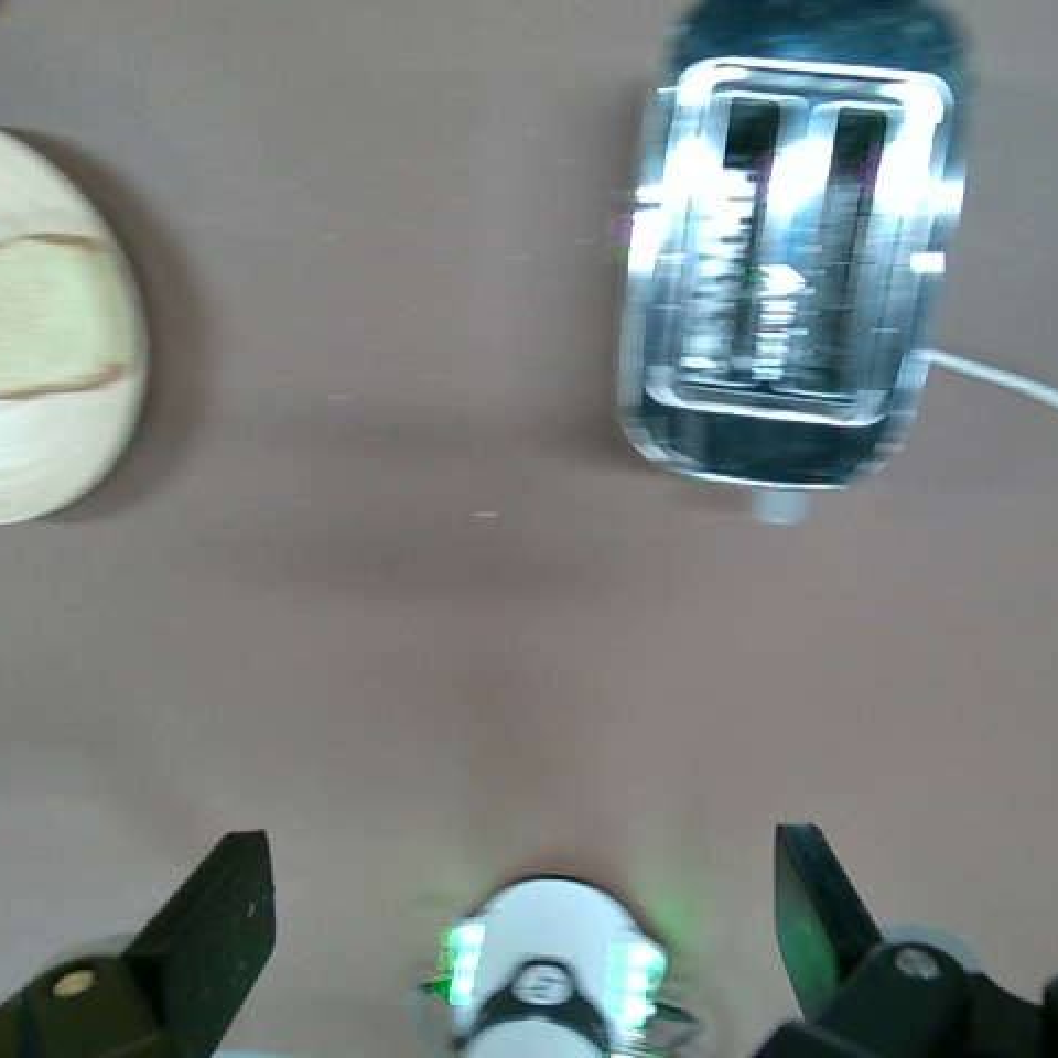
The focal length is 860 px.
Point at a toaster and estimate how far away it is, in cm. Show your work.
Position in the image: (794, 263)
Opposite edges: (629, 243), (943, 268)
Size in pixels = √((943 − 629)² + (268 − 243)²) = 315 px
True size ≈ 15.8 cm
Distance from the camera = focal length × true size ÷ size in pixels = 860 × 15.8 ÷ 315 = 43.1 cm
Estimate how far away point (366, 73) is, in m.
0.588
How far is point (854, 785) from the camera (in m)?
0.705
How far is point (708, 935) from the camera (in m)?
0.762
